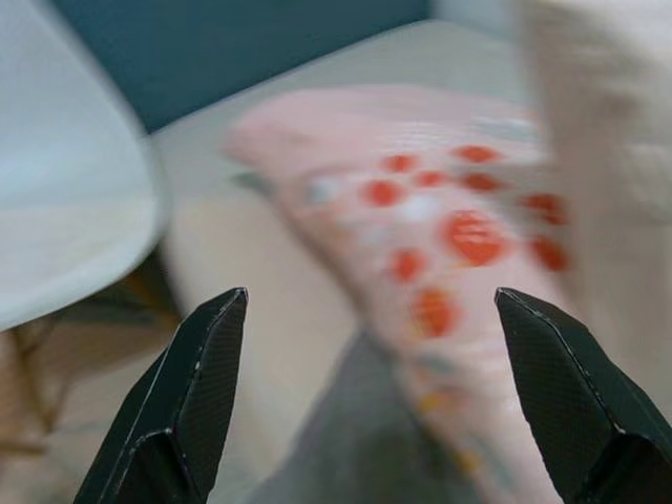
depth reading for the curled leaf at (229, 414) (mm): No curled leaf in view.
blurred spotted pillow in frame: 1.
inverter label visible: 0.
